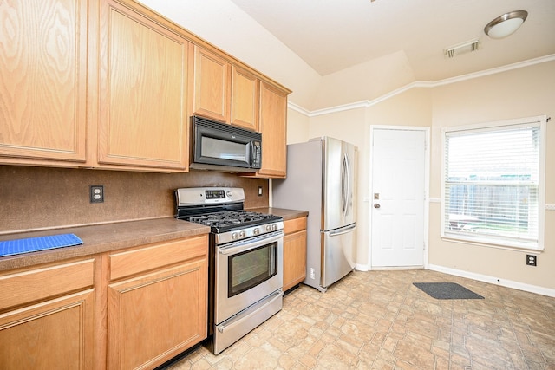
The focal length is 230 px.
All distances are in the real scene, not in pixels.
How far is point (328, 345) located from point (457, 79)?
3.77 m

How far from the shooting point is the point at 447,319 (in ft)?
7.00

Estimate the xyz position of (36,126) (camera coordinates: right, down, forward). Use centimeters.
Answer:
(-122, -29, 115)

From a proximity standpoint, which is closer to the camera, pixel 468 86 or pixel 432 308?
pixel 432 308

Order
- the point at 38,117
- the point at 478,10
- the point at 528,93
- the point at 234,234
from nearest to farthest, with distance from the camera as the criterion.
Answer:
the point at 38,117
the point at 234,234
the point at 478,10
the point at 528,93

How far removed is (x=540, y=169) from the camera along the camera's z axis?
270cm

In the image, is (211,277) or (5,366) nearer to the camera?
(5,366)

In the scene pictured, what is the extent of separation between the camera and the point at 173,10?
5.94ft

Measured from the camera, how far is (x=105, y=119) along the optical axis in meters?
1.37

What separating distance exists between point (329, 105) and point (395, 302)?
2801 millimetres

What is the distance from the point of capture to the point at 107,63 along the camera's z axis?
137 centimetres

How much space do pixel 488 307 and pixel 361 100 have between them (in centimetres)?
284

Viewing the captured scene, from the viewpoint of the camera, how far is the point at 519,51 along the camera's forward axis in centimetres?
262

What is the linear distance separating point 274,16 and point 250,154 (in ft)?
4.31

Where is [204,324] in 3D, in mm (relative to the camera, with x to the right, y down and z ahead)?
(-528, 1006, 1641)

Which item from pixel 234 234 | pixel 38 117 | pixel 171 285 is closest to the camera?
pixel 38 117

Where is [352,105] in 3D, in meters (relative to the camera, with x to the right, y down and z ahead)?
(1.12, -1.19, 3.41)

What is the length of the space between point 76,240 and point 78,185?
59cm

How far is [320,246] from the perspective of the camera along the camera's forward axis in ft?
8.70

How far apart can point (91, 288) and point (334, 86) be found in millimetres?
3423

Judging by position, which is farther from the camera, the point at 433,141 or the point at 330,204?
the point at 433,141

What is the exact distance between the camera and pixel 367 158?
3.34 meters

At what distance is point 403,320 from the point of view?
83.0 inches
